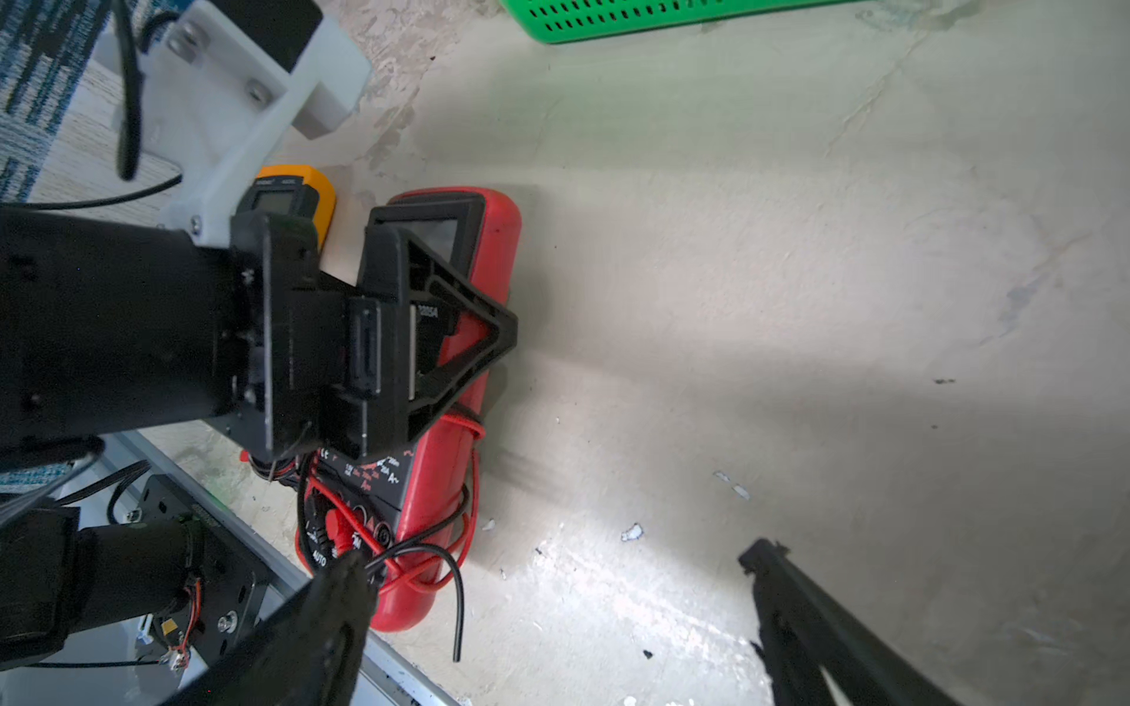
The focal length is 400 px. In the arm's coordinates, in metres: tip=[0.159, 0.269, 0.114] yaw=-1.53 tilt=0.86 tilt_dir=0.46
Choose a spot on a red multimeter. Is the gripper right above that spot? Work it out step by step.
Red multimeter: at (465, 222)
Where the gripper would land: (653, 531)
Gap right in the image: about -0.066 m
Gap up in the image: about 0.130 m
Image right, in the arm's axes = (cos(yaw), sin(yaw)) = (cos(-1.53), sin(-1.53)) = (0.041, -0.999)
Image up, in the arm's axes = (-sin(yaw), cos(yaw)) = (0.999, 0.041)
Move = gap right * image right + gap up * image up = -0.066 * (0.041, -0.999) + 0.130 * (0.999, 0.041) = (0.127, 0.071) m
Target = tip + move = (0.159, 0.269) + (0.127, 0.071) = (0.286, 0.340) m
Length of the move = sqrt(0.127^2 + 0.071^2) = 0.145 m
Lined up (within 0.02 m)? 0.145 >= 0.02, so no
